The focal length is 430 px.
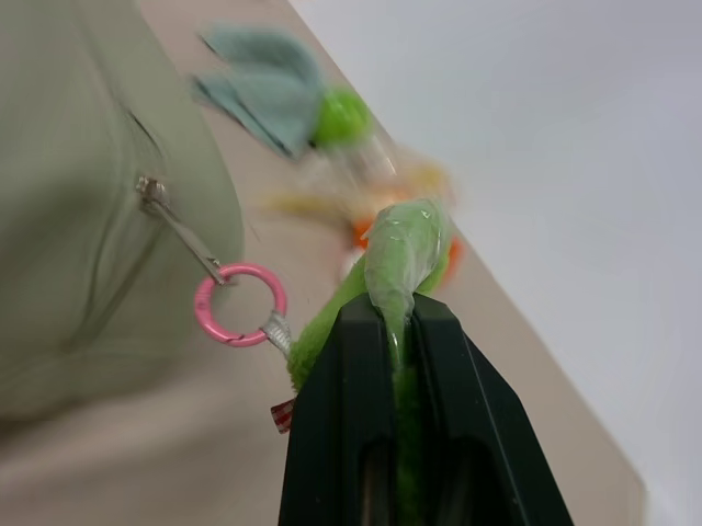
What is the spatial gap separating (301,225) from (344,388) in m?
0.335

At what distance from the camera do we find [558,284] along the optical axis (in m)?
0.559

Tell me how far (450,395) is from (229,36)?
53.1 centimetres

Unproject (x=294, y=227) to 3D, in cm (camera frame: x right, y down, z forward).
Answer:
(-4.5, -3.2, 38.4)

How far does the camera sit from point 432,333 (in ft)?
0.242

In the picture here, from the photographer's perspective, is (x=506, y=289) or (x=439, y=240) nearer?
(x=439, y=240)

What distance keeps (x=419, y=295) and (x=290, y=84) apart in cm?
41.4

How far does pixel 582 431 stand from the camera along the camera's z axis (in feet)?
1.703

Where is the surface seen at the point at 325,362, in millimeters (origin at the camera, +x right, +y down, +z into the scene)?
(-3, 16, 70)

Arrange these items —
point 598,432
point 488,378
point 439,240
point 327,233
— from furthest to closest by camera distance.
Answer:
point 598,432 → point 327,233 → point 439,240 → point 488,378

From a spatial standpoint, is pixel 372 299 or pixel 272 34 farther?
pixel 272 34

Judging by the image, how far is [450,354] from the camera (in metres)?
0.070

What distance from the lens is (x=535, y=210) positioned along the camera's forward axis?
22.06 inches

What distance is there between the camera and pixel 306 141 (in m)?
0.481

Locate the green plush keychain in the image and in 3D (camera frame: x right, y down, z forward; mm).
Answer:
[402,248], at (12, -3, 95)

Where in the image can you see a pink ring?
(239, 305)

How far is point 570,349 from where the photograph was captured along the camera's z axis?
565 mm

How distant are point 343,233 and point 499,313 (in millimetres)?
268

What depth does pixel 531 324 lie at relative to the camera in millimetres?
588
